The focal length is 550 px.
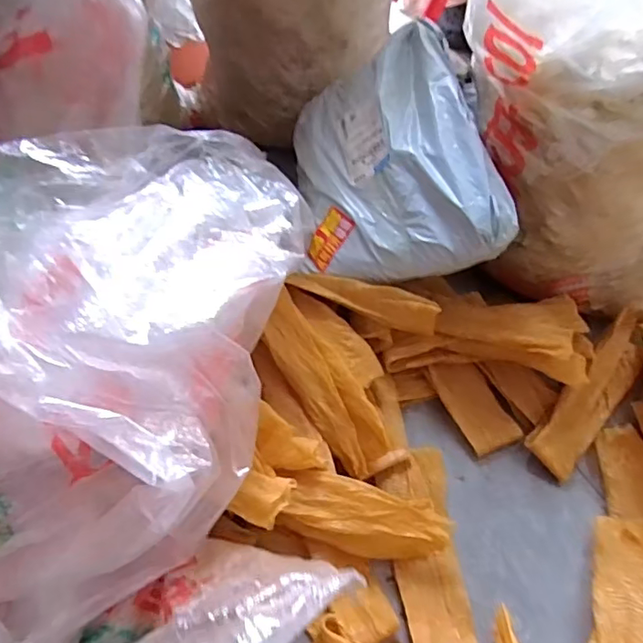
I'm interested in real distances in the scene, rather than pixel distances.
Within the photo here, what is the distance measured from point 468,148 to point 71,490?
617mm

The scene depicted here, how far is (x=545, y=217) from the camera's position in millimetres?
755

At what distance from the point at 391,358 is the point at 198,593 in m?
0.389

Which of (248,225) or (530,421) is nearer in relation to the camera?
(248,225)

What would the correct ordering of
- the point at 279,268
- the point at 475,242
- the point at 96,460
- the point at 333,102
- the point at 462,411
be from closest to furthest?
the point at 96,460, the point at 279,268, the point at 475,242, the point at 462,411, the point at 333,102

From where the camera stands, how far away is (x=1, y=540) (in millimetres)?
513

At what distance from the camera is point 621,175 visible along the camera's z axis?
711 millimetres

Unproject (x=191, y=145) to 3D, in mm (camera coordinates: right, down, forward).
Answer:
(-163, -221, 691)

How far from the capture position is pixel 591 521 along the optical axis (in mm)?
725

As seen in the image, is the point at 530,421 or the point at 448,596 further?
the point at 530,421

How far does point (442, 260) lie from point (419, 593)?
410 mm

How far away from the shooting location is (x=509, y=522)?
0.720 meters

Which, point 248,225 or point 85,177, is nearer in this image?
point 85,177

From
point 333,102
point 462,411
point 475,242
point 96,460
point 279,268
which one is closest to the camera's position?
point 96,460

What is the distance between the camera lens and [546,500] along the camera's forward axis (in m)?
0.737

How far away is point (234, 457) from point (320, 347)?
208 mm

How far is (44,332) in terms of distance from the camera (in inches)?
20.98

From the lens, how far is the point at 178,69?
114.4 cm

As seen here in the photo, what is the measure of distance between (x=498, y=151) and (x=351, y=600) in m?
0.612

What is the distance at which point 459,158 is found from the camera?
2.336 ft

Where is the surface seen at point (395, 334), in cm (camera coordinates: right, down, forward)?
(10.2, 1.8, 76.6)

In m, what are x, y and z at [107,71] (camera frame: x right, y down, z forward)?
(-0.265, -0.309, 0.681)

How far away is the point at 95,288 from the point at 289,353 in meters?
0.279
